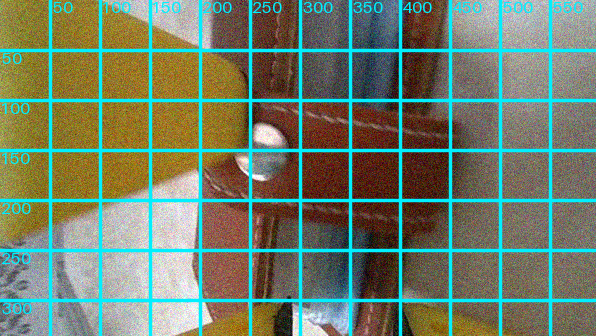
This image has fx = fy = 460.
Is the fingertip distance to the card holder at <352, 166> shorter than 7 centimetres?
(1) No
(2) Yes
(2) Yes
